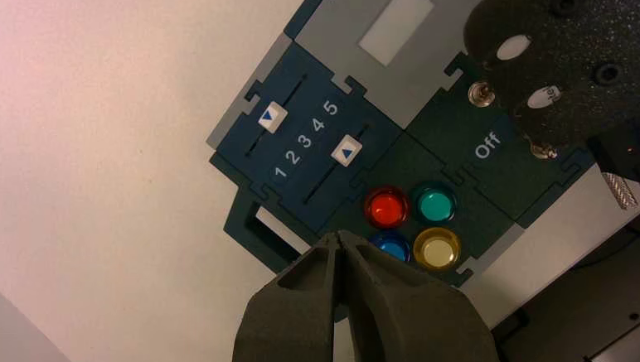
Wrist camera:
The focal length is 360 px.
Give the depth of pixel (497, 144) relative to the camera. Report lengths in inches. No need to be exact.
about 10 inches
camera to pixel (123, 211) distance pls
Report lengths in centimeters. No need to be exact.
about 36 centimeters
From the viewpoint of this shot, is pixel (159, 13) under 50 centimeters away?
yes
